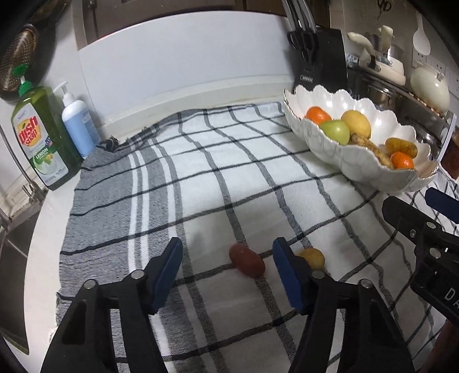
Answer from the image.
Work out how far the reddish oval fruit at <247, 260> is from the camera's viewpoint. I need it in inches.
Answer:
Its depth is about 5.0 inches.
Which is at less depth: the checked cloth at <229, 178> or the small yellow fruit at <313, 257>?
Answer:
Should be the small yellow fruit.
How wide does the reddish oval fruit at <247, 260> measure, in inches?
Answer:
Probably around 0.7 inches.
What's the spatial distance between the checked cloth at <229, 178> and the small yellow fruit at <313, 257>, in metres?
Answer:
Looks like 0.132 metres.
